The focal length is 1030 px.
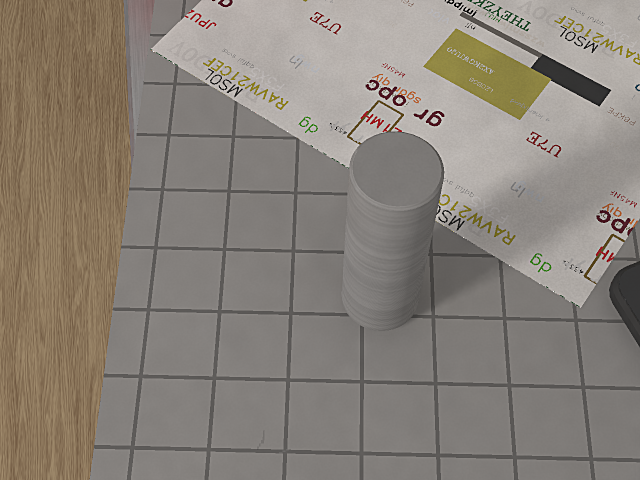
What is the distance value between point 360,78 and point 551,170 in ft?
0.292

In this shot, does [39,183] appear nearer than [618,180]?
No

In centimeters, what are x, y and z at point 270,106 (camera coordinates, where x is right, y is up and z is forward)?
(-2.1, 5.6, 42.9)

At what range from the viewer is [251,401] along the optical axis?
365mm

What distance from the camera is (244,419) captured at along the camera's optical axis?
0.362 metres

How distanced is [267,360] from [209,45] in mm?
149

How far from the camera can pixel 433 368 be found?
37.2 cm

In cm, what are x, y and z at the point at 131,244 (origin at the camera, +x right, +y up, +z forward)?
(-7.3, -0.2, 39.7)

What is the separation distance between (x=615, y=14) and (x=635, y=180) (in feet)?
0.287

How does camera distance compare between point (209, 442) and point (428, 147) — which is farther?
point (209, 442)

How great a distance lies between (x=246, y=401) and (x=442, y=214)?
0.352ft

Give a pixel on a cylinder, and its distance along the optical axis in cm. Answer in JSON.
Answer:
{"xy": [389, 227], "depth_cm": 31.3}

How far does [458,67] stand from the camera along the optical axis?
17.35 inches

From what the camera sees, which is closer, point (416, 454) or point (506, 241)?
point (416, 454)

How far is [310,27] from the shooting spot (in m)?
0.451

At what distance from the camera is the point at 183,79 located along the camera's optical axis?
43.6 cm

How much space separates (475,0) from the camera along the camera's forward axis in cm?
46.0

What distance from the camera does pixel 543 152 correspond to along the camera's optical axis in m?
0.419
